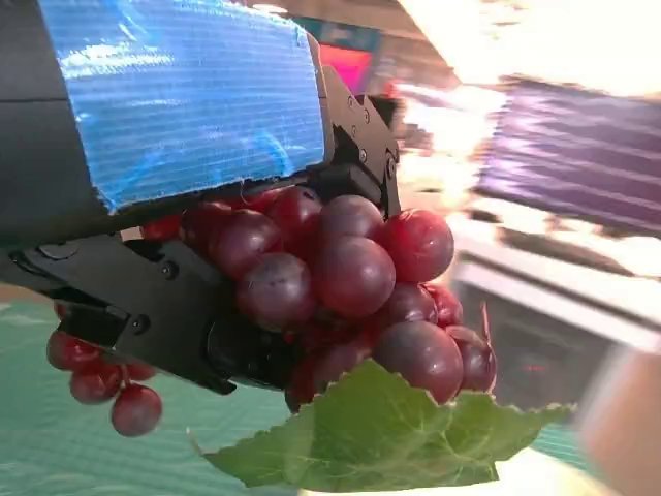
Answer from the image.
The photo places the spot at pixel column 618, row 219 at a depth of 121 centimeters.
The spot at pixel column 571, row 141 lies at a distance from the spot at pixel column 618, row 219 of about 28 centimeters.
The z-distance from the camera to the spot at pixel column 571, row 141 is 118 centimeters.
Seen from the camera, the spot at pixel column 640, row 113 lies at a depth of 110 centimeters.
